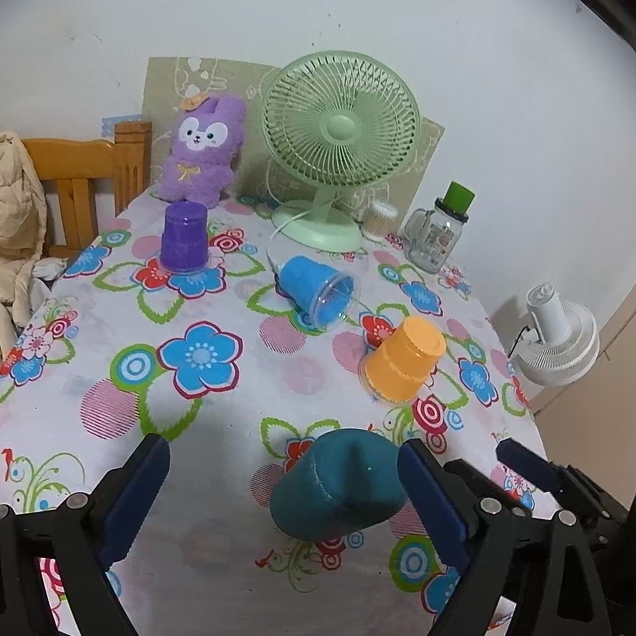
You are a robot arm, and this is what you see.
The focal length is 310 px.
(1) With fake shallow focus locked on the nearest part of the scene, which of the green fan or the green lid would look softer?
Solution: the green lid
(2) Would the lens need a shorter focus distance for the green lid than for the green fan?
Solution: no
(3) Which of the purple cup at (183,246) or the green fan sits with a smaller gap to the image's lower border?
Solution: the purple cup
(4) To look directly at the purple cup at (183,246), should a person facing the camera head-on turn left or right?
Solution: right
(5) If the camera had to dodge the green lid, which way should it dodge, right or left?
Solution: left
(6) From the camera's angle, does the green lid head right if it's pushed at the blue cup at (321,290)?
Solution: no
